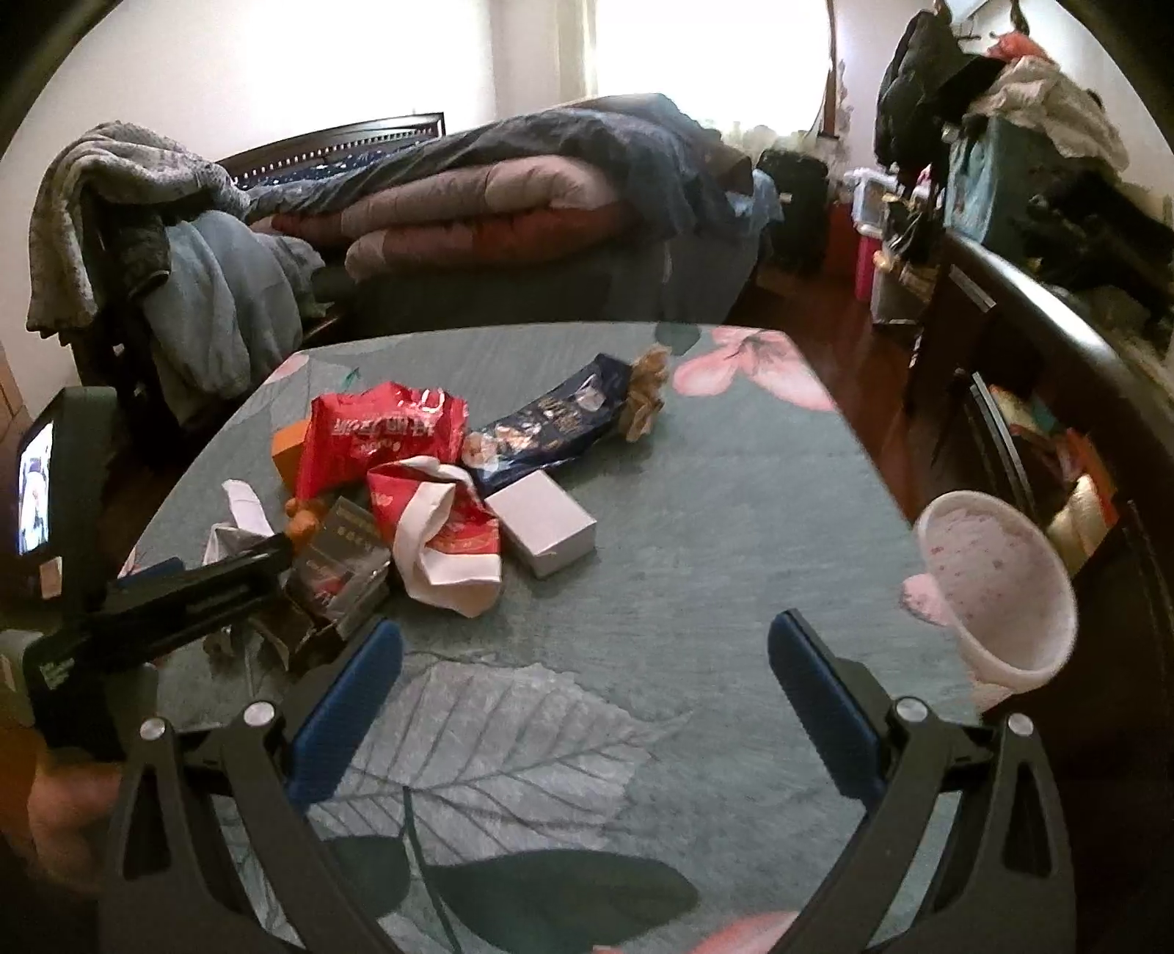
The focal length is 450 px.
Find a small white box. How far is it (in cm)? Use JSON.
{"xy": [543, 522], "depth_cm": 21.6}
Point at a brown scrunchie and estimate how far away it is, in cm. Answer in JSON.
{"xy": [646, 397], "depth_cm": 28.3}
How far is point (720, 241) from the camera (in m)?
0.977
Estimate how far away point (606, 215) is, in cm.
52.9
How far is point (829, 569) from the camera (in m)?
0.208
